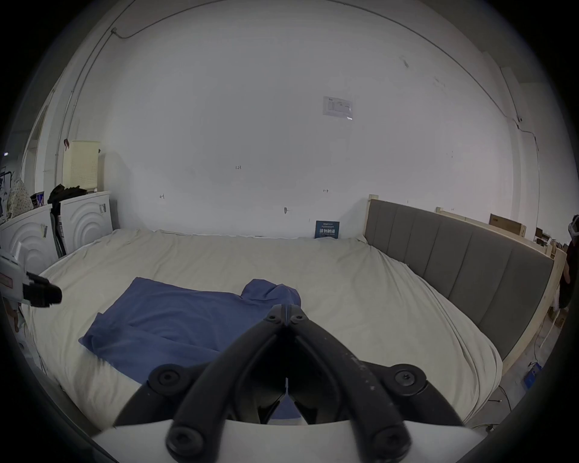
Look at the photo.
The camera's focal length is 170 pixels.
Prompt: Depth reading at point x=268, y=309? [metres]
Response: 0.440

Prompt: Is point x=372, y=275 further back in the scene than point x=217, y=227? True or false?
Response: false

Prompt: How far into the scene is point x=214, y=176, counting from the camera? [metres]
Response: 1.087

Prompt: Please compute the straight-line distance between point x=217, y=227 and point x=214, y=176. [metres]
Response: 0.367

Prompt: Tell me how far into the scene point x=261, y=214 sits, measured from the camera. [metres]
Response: 1.179

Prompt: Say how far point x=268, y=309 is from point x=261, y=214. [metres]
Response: 0.824

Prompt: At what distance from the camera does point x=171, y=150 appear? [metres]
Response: 1.000

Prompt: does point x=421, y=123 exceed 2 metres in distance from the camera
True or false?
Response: false

